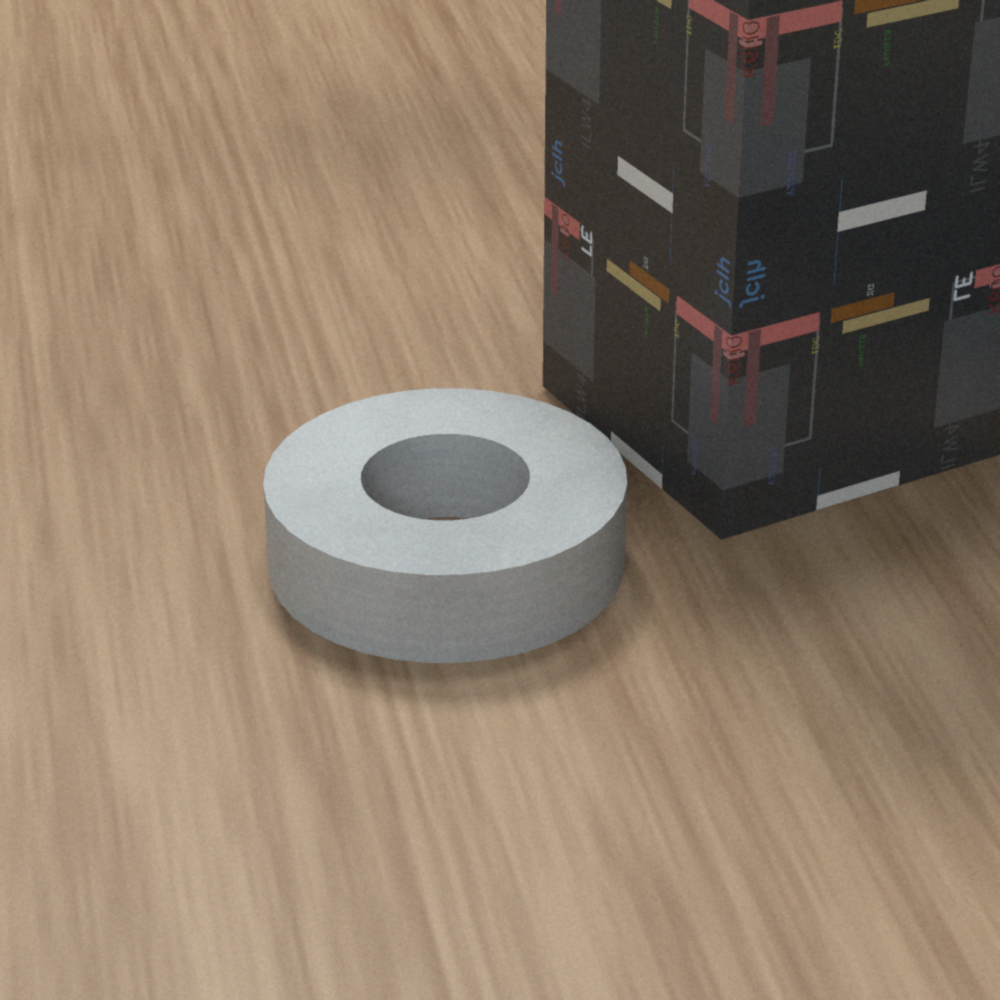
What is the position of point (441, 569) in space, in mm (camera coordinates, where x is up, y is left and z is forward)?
(-12, 10, 448)

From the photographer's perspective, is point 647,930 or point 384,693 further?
point 384,693

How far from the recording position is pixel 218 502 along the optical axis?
0.504m

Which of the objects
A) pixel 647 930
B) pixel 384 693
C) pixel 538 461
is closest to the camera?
pixel 647 930

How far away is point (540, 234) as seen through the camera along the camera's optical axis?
2.001 feet

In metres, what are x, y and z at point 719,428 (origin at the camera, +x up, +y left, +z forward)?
(0.014, -0.042, 0.480)

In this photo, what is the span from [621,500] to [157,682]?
91 millimetres

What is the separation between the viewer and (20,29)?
72.7 cm

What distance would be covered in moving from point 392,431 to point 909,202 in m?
0.108

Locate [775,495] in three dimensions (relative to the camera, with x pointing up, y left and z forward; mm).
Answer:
(1, -54, 492)

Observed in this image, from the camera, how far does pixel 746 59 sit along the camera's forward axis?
0.439 meters

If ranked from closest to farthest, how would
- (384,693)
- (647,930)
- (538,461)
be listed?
(647,930), (384,693), (538,461)

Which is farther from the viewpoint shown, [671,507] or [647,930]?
[671,507]

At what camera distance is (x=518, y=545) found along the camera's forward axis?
455 millimetres

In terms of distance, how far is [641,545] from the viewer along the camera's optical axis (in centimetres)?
49.0

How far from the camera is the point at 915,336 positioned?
1.610 feet

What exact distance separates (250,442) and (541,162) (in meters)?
0.156

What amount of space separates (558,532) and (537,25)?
1.006ft

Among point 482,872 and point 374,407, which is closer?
point 482,872

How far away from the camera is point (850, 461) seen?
1.634ft

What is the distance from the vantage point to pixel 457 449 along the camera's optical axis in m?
0.491

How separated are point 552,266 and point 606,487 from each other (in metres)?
0.071

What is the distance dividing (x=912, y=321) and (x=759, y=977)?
154 mm
